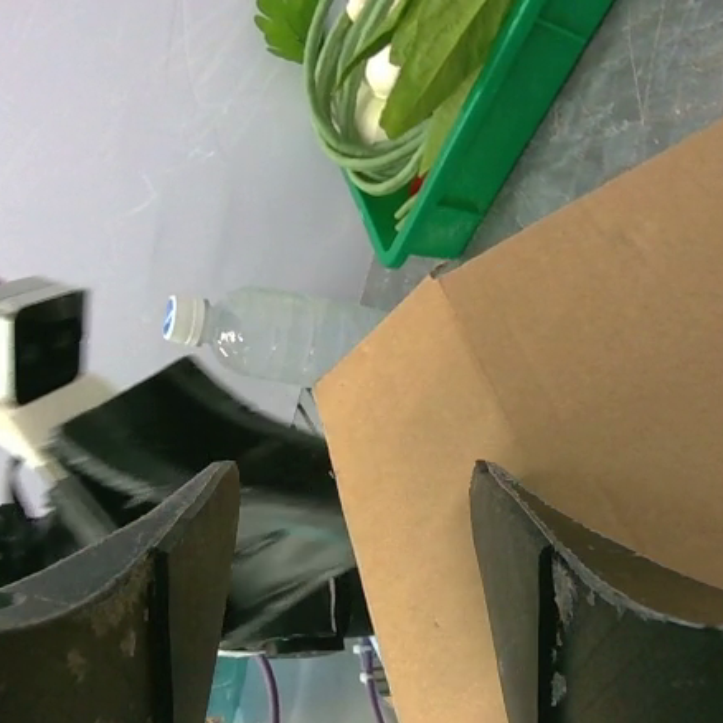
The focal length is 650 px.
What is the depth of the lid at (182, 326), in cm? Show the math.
Physical size ~ 2.9 cm
Edges: (180, 342), (187, 298)
Size in pixels = sqrt((187 - 180)**2 + (342 - 298)**2) = 45 px
Distance = focal length * physical size / size in pixels = 650 * 2.9 / 45 = 41.9 cm
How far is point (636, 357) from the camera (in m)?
0.15
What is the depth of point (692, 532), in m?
0.14
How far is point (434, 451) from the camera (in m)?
0.17
